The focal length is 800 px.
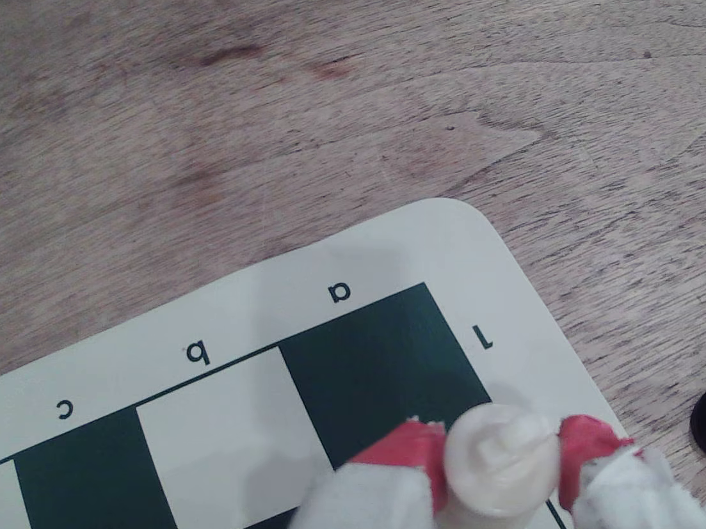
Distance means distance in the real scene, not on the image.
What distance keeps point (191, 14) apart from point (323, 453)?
0.16 metres

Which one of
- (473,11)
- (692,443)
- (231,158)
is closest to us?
(692,443)

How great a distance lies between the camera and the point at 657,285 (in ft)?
0.60

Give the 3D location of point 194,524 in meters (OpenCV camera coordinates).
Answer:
(-0.036, 0.055, 0.157)

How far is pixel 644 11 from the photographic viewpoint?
0.24 m

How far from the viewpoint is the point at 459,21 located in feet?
0.79

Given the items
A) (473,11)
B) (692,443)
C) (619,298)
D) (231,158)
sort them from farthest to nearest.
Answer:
1. (473,11)
2. (231,158)
3. (619,298)
4. (692,443)

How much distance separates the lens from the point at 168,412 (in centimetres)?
17.3

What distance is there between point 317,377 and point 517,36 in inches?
5.04

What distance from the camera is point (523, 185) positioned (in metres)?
0.20

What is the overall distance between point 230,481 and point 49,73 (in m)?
0.16

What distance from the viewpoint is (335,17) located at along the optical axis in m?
0.24

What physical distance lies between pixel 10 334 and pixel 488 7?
179mm

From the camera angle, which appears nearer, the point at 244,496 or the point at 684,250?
the point at 244,496

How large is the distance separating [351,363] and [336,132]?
71 mm

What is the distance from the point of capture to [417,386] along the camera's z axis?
17.2 centimetres

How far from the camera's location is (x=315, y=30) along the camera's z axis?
0.795ft

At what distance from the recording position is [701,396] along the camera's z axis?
0.16 meters

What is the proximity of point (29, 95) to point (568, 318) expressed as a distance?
0.19 meters

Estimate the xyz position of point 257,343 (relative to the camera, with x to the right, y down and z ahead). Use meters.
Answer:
(-0.022, 0.018, 0.180)

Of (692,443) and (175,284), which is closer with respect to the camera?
(692,443)

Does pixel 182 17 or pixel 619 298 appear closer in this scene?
pixel 619 298

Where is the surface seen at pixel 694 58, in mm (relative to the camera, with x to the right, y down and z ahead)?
(106, -68, 227)
